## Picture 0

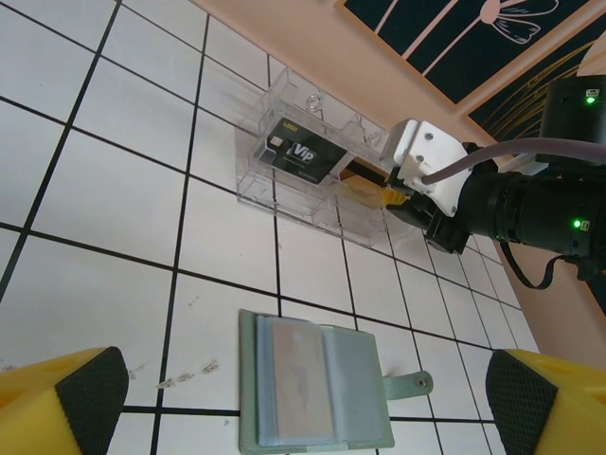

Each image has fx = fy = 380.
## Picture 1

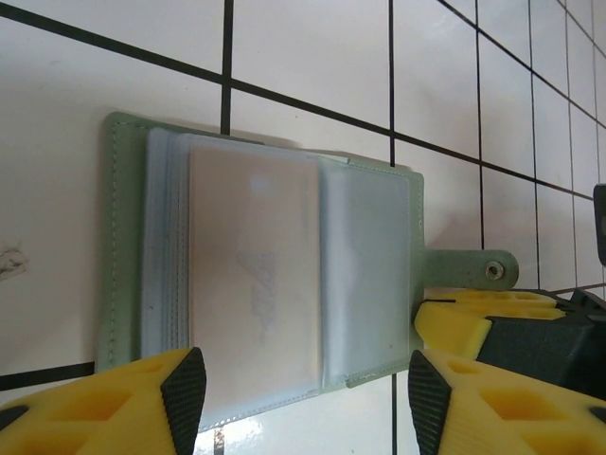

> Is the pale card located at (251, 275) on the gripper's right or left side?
left
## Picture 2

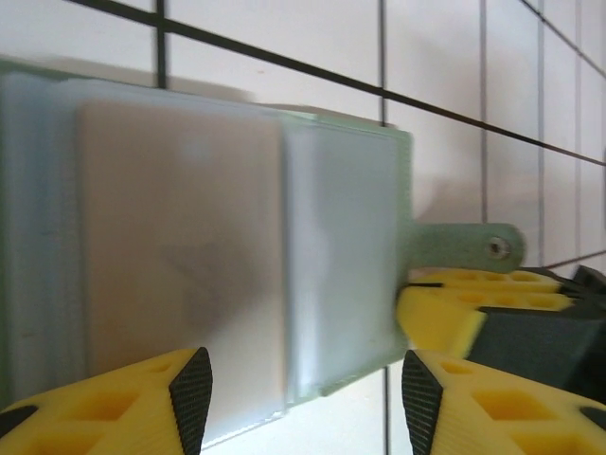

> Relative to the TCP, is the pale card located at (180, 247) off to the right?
nope
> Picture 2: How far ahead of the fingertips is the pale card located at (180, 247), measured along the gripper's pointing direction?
about 19 millimetres
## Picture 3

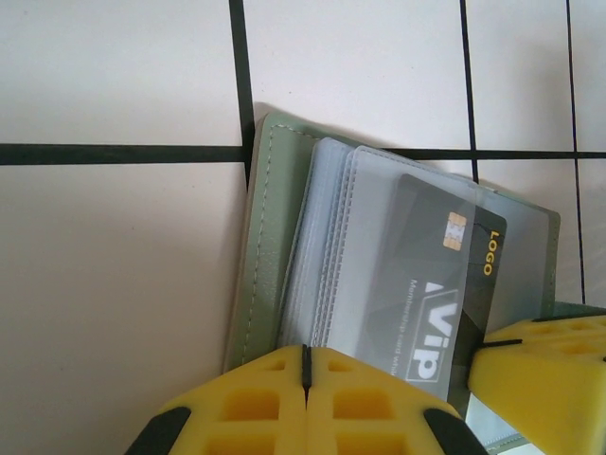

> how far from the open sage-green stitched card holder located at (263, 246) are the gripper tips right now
about 32 millimetres
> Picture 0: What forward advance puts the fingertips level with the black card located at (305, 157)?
about 322 millimetres
